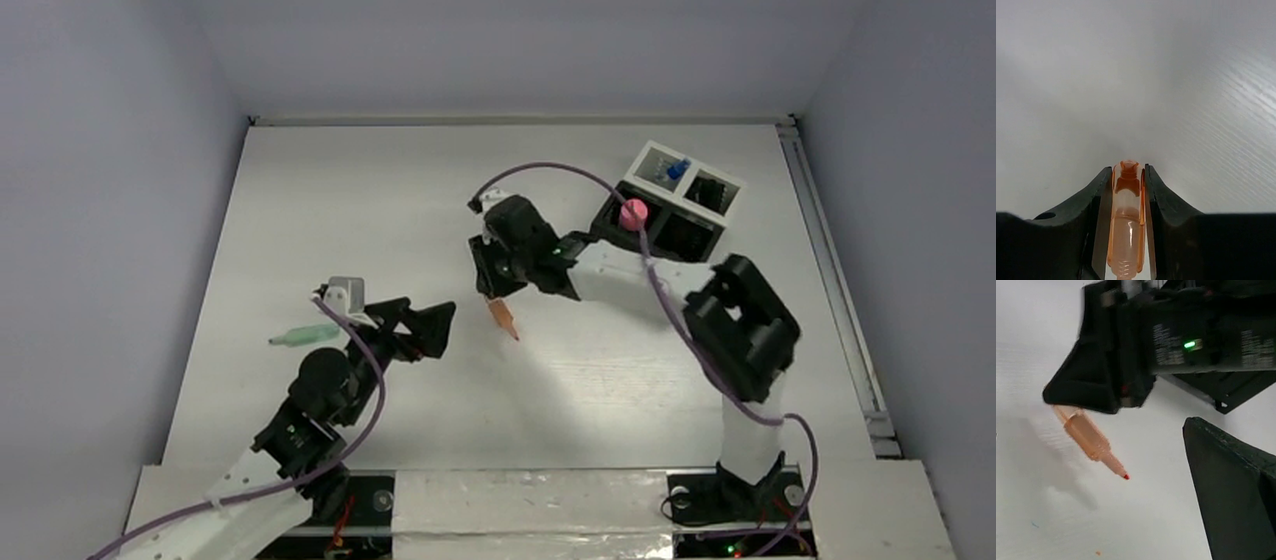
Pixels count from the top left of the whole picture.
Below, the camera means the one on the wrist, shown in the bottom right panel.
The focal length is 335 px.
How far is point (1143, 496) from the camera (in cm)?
36.4
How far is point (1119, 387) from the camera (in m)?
0.258
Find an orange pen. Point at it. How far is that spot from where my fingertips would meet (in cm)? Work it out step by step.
Where the fingertips would meet: pixel (1087, 423), depth ≈ 14.9 cm
Orange pen: pixel (1091, 441), depth ≈ 31.1 cm
Ahead = object depth - fingertip depth = 31.1 - 14.9 = 16.2 cm
Right of the fingertips ≈ -0.3 cm
Down from the fingertips ≈ 3.4 cm
Distance = sqrt(ahead^2 + right^2 + down^2) = sqrt(16.2^2 + (-0.3)^2 + 3.4^2) = 16.6 cm
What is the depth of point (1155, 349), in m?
0.240
